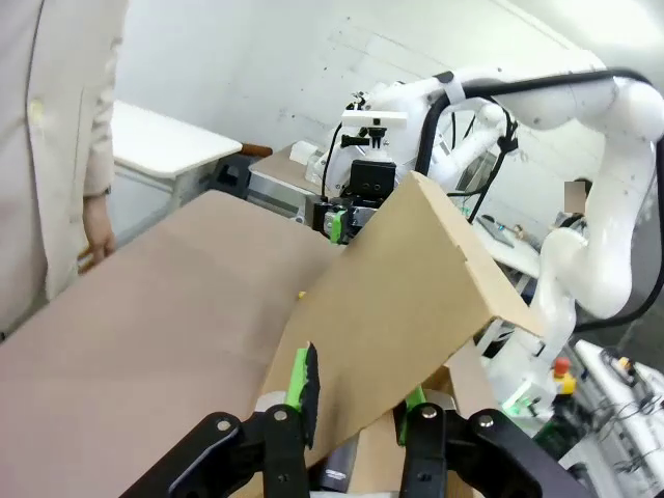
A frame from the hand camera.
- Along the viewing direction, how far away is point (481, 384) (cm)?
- Somewhere near 53.2 cm.
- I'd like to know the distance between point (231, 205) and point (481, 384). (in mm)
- Best guess: 585 mm.
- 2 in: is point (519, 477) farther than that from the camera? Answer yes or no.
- Yes
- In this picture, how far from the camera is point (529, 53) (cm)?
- Roughly 267.0 cm.
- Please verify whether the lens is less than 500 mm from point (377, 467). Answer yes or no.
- Yes
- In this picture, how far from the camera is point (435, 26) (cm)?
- Roughly 265.0 cm.
